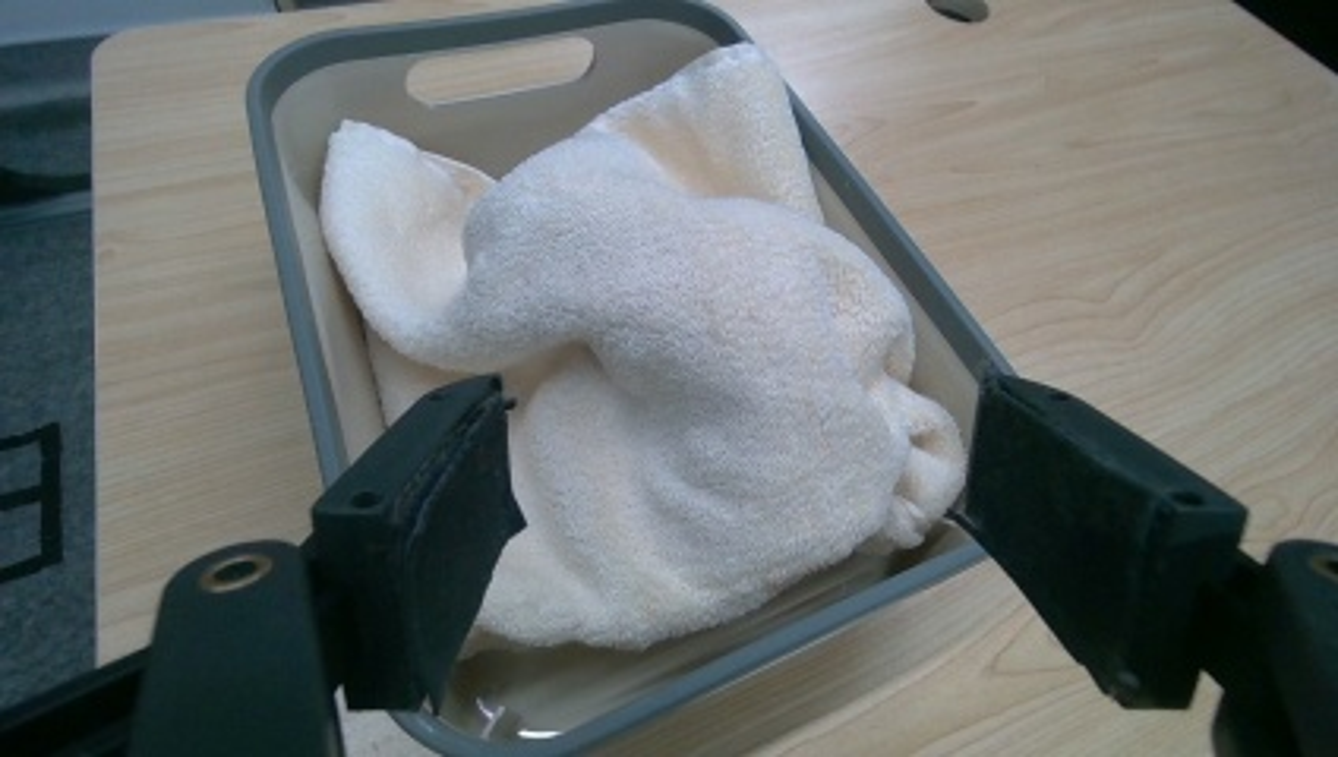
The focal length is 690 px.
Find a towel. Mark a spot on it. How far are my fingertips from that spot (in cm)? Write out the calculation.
Where the fingertips would meet: at (727, 424), depth ≈ 11.4 cm
Towel: at (632, 275), depth ≈ 18.2 cm
Forward = object depth − fingertip depth = 18.2 − 11.4 = 6.8 cm
Right of the fingertips ≈ -1.9 cm
Down from the fingertips ≈ -3.5 cm
Total distance = √(forward² + right² + down²) = √(6.8² + (-1.9)² + (-3.5)²) = 7.9 cm
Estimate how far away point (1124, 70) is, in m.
0.479
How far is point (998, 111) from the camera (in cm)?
43.6
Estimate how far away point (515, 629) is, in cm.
18.0
